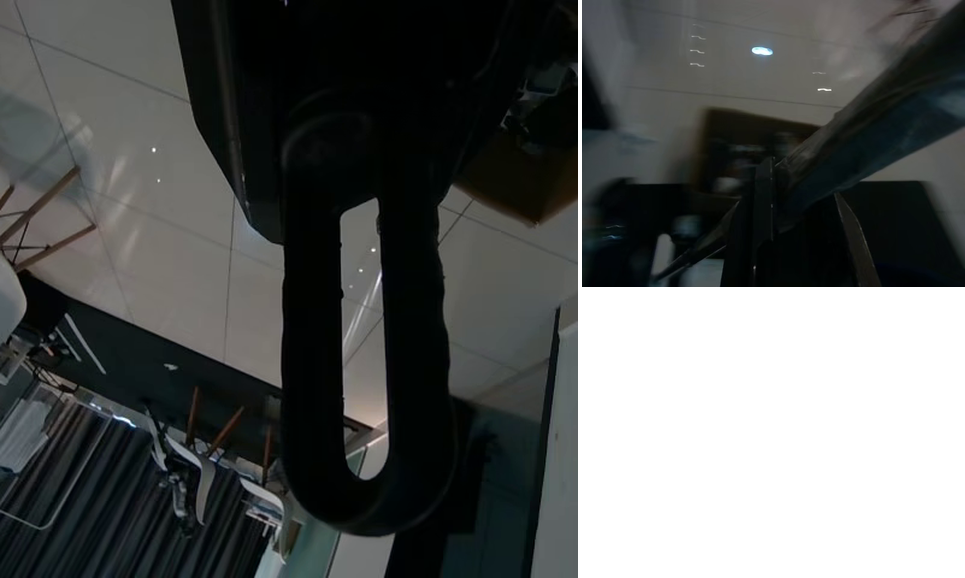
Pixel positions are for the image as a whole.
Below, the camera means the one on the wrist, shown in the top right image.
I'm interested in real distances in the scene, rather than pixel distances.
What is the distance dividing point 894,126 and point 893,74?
0.045 feet

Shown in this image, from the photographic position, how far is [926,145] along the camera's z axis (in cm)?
6.4

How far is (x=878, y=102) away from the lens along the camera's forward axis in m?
0.066

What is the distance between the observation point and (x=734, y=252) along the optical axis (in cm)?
6.5

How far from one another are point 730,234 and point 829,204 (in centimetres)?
3.1

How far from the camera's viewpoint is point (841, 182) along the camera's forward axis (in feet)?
0.231

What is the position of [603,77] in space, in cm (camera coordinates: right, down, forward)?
(-58.7, -22.6, 82.7)

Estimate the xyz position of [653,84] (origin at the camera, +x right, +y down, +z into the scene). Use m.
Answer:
(-0.432, -0.210, 0.869)

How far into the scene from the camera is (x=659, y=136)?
2.647 feet

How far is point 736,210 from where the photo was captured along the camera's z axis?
0.245ft

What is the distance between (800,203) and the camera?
0.075 metres

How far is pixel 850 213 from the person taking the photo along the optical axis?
0.073 metres

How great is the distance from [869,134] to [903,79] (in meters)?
0.017

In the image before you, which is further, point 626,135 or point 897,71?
point 626,135

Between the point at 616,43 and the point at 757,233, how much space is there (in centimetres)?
109.0

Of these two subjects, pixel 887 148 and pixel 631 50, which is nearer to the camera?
pixel 887 148
